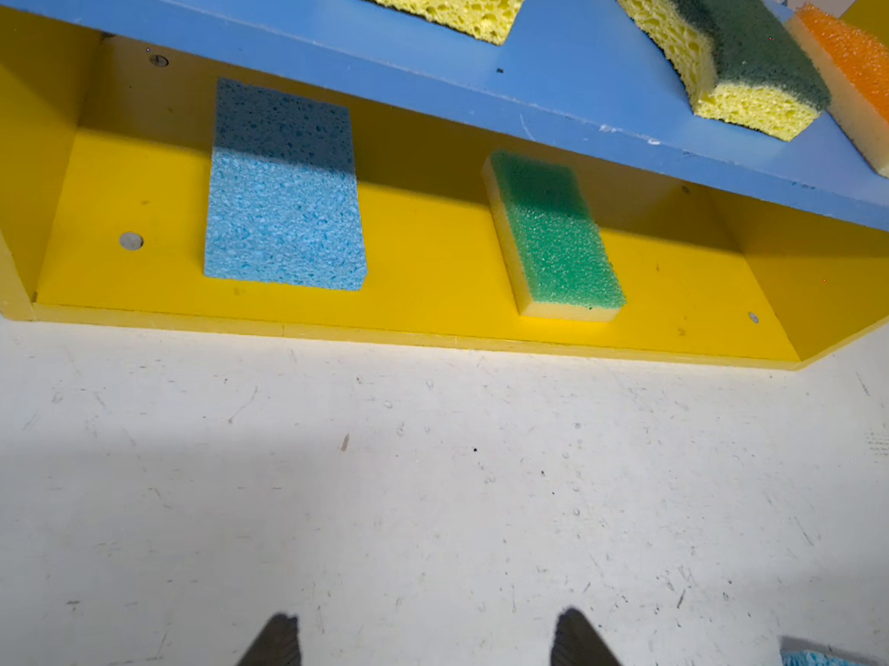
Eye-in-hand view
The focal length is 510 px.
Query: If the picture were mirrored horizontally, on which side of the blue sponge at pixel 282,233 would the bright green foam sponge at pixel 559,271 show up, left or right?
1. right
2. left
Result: 2
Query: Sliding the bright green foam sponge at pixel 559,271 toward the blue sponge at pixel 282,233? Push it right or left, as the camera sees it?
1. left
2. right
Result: 1
